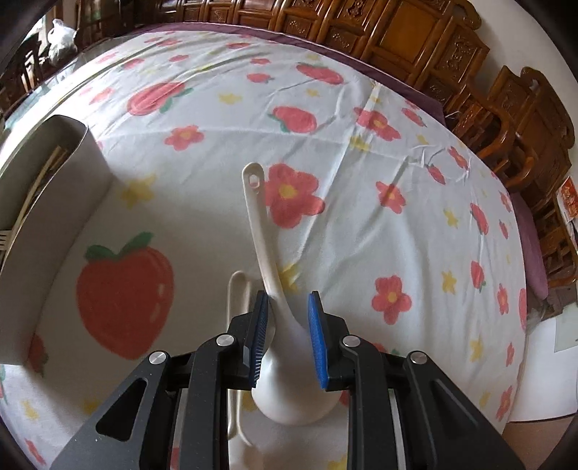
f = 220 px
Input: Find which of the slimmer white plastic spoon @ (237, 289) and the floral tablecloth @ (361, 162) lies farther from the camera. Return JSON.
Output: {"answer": "floral tablecloth"}
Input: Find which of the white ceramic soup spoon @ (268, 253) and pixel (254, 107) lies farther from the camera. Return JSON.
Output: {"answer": "pixel (254, 107)"}
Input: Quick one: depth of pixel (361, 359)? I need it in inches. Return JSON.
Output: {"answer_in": 2.6}
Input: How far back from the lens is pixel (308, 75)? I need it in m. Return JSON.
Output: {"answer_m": 0.260}
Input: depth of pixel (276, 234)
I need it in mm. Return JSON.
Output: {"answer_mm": 148}
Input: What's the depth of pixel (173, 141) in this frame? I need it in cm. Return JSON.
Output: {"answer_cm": 16.3}
